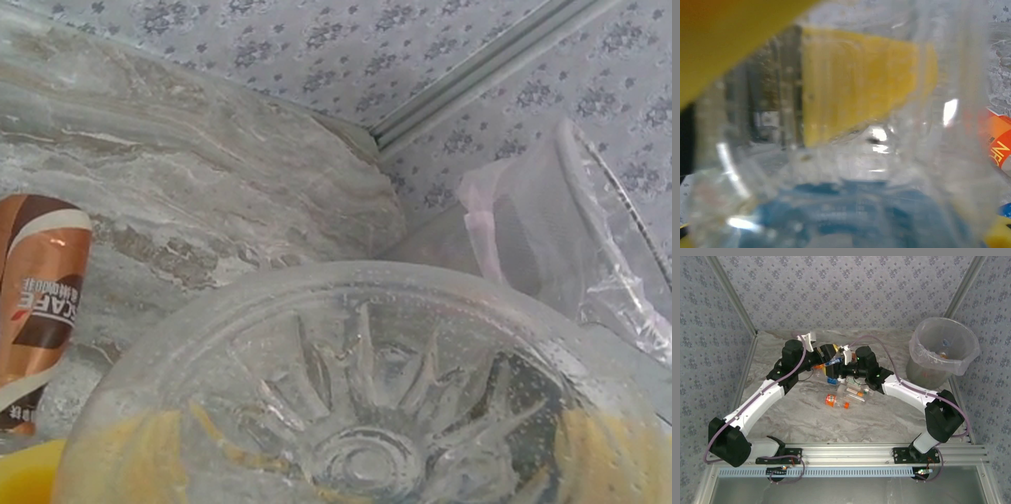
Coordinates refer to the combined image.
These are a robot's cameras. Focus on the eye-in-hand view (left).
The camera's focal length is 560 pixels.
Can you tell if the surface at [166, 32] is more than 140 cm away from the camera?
Nope.
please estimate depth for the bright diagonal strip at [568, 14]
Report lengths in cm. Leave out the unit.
71.3
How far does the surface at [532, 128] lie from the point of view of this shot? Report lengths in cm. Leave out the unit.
76.1
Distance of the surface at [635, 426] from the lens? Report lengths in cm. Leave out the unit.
6.9
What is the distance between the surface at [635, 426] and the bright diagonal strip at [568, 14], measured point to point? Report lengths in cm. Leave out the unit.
77.7
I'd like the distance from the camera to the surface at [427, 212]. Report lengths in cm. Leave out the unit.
86.5
